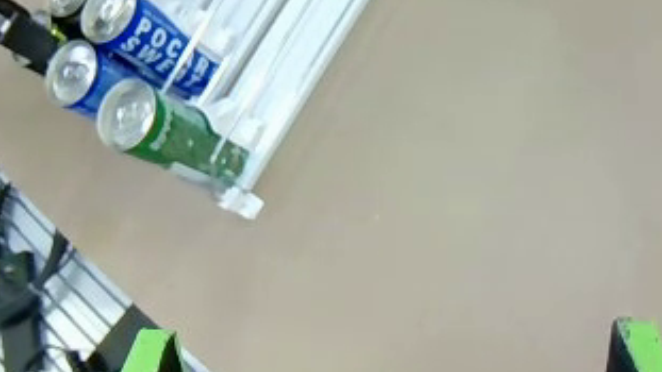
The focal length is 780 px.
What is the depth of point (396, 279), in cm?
56.6
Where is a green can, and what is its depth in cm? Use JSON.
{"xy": [150, 126], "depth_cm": 50.8}
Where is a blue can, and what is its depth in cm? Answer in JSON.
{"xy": [79, 77], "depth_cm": 54.0}
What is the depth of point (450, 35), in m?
0.615
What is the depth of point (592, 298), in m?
0.519
